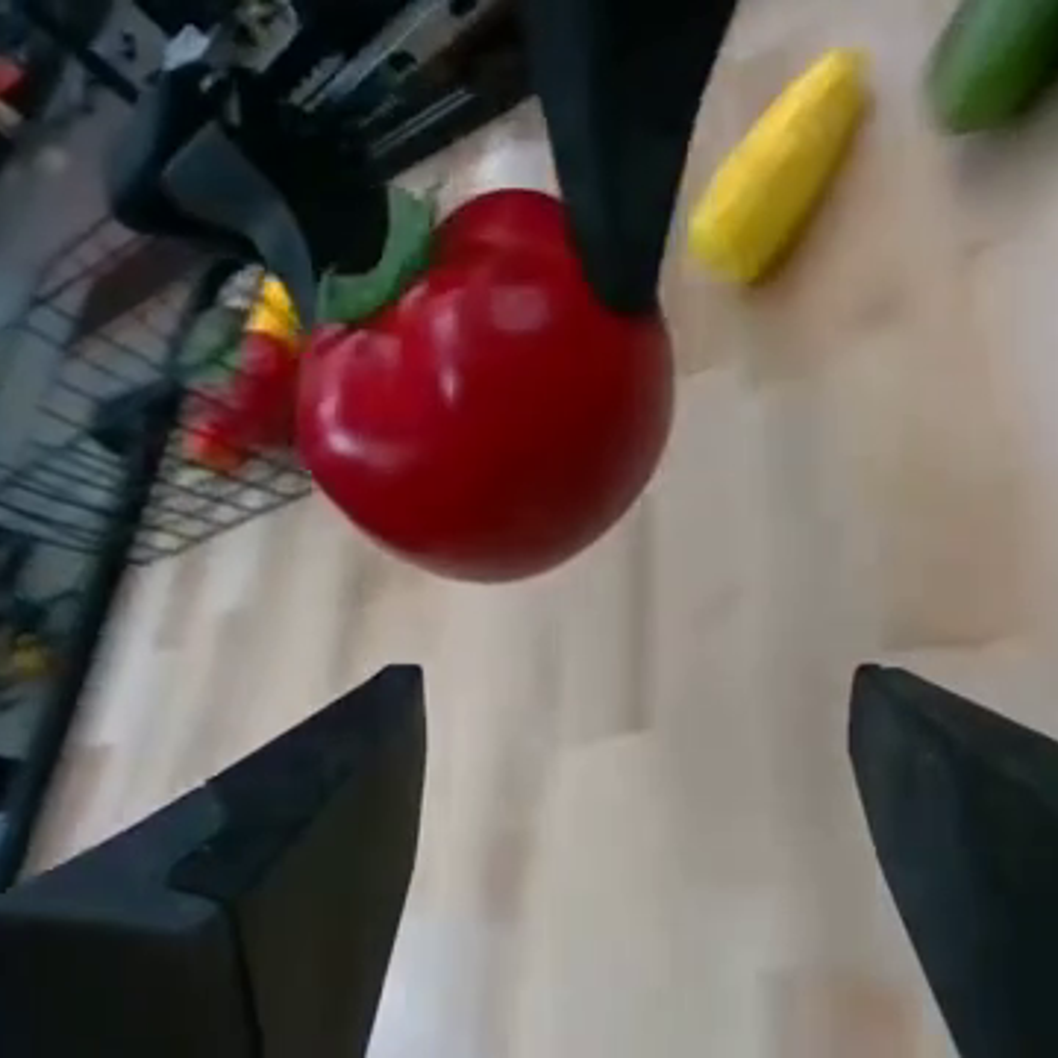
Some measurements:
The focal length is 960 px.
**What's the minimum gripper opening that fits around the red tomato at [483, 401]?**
Best guess: 5.4 cm.

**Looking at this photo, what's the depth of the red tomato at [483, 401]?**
Approximately 14.5 cm.

